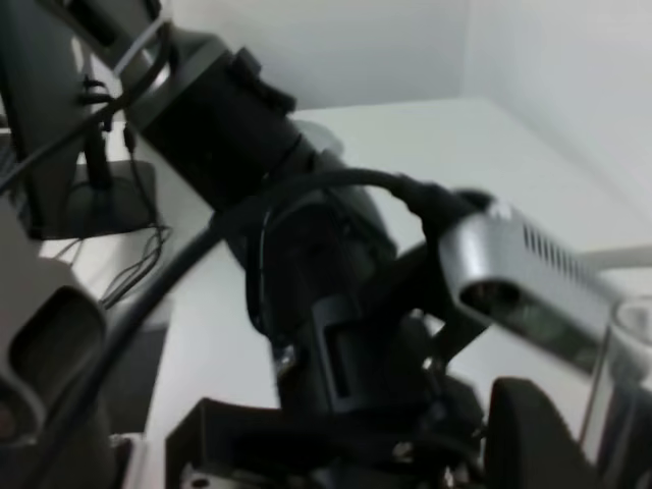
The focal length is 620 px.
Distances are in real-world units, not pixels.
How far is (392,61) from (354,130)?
0.268m

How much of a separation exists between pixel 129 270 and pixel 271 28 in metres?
0.678

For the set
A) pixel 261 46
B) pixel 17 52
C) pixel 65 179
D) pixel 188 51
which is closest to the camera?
pixel 188 51

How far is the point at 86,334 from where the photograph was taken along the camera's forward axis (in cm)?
39.6

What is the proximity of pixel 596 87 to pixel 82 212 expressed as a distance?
709mm

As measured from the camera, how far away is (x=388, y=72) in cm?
128.9

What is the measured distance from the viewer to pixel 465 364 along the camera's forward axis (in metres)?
0.592

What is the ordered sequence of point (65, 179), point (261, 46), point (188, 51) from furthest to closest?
point (261, 46)
point (65, 179)
point (188, 51)

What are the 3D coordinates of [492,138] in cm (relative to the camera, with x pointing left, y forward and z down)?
(-30.3, 106.1, -21.2)

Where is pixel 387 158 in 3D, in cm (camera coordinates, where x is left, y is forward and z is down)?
(-11.8, 100.4, -16.9)

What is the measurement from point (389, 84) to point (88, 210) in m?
0.731

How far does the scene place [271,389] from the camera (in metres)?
0.561

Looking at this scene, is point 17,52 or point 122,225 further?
point 122,225

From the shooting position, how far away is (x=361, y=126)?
1114mm

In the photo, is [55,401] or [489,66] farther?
[489,66]

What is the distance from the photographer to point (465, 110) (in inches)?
46.00

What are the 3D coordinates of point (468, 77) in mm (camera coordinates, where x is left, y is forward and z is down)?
(-318, 1295, -384)

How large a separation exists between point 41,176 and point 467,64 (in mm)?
946

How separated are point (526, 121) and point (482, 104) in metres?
0.147

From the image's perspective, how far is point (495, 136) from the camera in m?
1.065

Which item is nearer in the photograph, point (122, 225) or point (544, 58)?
point (122, 225)

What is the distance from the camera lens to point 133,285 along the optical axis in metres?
0.687

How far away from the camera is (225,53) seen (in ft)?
1.084
